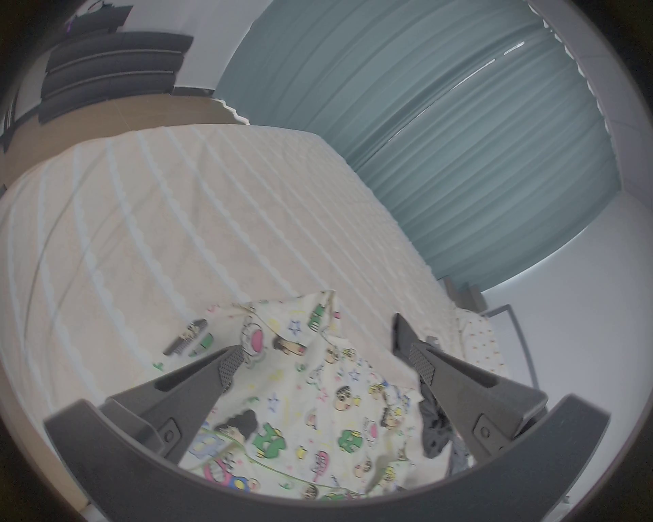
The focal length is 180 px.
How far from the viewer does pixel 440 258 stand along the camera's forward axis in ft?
4.56

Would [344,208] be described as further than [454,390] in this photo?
Yes

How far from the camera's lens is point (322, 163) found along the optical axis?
0.74 meters

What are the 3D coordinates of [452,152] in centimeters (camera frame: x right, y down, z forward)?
(88.0, -74.9, 93.6)

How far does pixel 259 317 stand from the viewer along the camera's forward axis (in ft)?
0.76

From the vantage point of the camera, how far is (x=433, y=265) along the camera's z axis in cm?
145.3

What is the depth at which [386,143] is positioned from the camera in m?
1.07

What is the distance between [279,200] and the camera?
414mm

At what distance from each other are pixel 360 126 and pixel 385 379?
142.4cm

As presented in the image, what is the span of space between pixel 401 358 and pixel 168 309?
1.671ft

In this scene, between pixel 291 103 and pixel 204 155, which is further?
pixel 291 103

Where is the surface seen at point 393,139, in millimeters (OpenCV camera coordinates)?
(478, -844, 1034)

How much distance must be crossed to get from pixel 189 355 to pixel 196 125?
21.75 inches

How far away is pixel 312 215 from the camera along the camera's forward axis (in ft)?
1.57

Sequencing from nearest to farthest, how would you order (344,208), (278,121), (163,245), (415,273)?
(163,245)
(344,208)
(415,273)
(278,121)

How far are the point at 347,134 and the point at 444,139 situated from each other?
0.69 m

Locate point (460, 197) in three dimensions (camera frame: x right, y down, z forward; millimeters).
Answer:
(1013, -475, 1074)

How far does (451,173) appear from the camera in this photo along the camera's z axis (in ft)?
3.33

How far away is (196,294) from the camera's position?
20.4 cm

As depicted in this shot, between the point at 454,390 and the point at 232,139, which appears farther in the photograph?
the point at 232,139

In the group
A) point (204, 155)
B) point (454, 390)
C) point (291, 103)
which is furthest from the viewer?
point (291, 103)

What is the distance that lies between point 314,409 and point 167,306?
25.3 centimetres

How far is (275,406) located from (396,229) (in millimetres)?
1052
